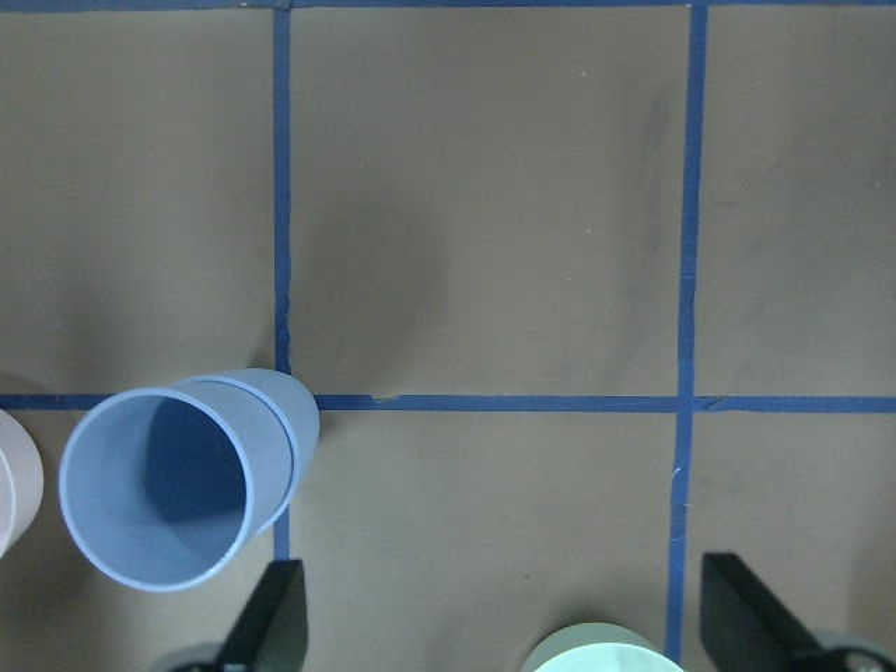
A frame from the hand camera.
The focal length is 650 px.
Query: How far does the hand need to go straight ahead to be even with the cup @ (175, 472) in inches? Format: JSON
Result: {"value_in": 6.0}
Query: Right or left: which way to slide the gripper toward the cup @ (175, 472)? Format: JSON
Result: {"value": "left"}
